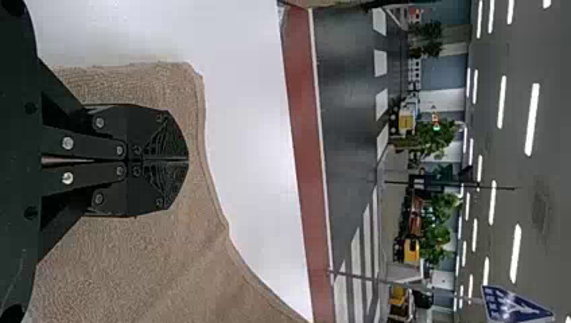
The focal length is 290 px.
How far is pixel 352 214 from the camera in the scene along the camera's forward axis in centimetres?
449.0

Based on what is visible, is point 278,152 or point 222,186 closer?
point 222,186

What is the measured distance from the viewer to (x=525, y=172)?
535.2cm

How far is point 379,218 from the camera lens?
22.126ft

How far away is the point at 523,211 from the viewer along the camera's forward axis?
215.10 inches

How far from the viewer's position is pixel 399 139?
8.279 metres

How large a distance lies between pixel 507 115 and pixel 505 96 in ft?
1.530

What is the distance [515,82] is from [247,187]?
25.416 feet

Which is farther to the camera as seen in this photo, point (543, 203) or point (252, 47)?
point (543, 203)

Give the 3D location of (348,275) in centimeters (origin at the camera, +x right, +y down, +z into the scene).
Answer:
(71.3, 131.5, 332.1)

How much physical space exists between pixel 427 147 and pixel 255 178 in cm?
886.3

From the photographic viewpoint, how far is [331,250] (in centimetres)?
363.7

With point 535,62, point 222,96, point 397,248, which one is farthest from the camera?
point 397,248

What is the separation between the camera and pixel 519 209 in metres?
5.686

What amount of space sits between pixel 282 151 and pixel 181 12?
261mm

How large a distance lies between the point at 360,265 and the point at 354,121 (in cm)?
246.2

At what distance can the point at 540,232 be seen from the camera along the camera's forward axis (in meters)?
4.647

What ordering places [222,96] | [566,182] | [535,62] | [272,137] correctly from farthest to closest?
[535,62]
[566,182]
[272,137]
[222,96]

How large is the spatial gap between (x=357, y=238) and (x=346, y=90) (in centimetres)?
243.0

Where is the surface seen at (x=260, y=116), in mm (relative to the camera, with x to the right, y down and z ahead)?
(-37, -65, 432)

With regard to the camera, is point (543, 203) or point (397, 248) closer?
point (543, 203)

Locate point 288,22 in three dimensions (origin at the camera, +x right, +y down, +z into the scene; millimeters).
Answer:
(27, -1162, 2442)

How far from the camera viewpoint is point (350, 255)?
445.9 cm
